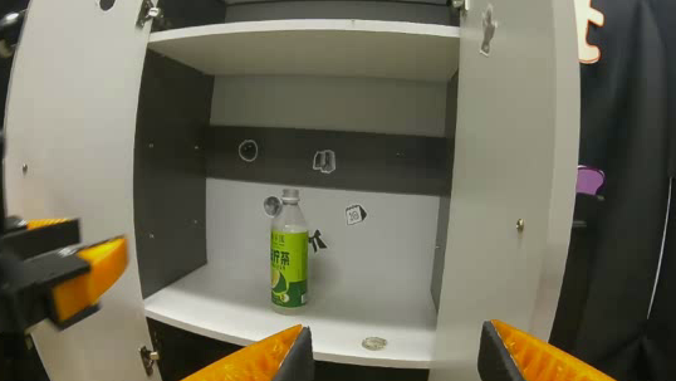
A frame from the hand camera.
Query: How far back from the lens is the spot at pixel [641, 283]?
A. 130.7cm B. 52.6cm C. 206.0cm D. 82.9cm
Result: D
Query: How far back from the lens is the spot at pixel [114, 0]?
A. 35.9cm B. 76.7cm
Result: A
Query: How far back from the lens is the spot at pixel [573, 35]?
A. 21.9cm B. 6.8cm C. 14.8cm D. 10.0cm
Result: C
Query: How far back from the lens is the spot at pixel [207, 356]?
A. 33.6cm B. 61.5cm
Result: B
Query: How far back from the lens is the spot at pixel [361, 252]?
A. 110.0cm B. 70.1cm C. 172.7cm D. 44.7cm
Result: B
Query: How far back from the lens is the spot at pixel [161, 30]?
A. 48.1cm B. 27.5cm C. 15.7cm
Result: A
